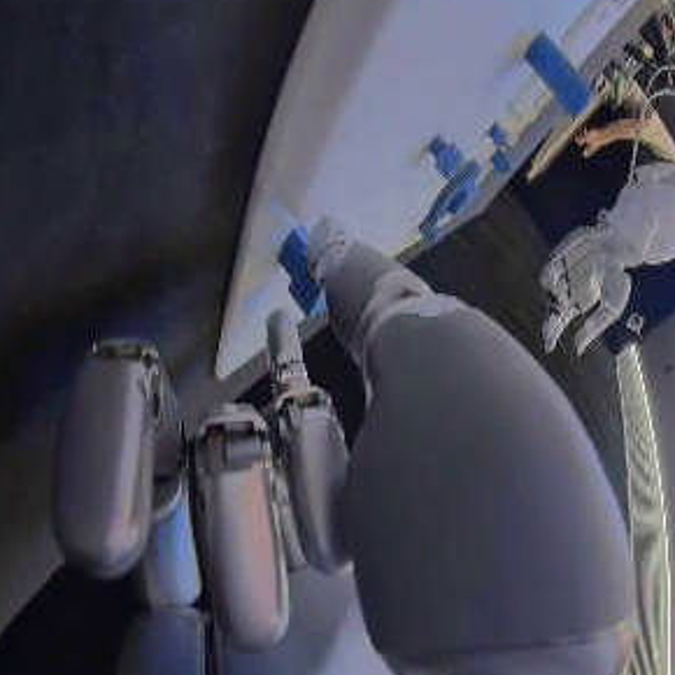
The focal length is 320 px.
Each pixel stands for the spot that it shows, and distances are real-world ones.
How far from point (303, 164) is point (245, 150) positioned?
0.016m

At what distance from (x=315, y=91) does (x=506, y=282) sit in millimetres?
1667

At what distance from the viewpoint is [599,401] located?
1.416 m

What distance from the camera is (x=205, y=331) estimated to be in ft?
0.453

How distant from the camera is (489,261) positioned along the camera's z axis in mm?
1480

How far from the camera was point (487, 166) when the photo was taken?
34.1 cm

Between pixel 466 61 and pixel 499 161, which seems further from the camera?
pixel 499 161

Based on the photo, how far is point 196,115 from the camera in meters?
0.059

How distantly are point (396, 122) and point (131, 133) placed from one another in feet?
0.258

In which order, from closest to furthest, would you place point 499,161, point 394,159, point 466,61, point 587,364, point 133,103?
point 133,103, point 466,61, point 394,159, point 499,161, point 587,364

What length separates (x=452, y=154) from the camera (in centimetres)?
12.1

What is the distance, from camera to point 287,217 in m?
0.106

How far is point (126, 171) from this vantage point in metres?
0.055

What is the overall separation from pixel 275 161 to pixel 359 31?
34 millimetres

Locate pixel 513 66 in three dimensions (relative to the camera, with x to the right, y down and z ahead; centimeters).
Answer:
(8.3, -11.1, 12.0)

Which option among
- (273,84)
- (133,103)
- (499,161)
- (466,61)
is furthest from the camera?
(499,161)

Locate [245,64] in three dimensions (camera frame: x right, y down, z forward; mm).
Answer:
(-21, -48, 58)

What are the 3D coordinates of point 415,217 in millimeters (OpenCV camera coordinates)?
(64, -82, 254)

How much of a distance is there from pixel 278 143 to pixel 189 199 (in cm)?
2.6

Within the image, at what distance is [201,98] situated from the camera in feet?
0.187

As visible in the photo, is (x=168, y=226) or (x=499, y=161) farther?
(x=499, y=161)

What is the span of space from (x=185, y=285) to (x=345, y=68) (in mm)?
74
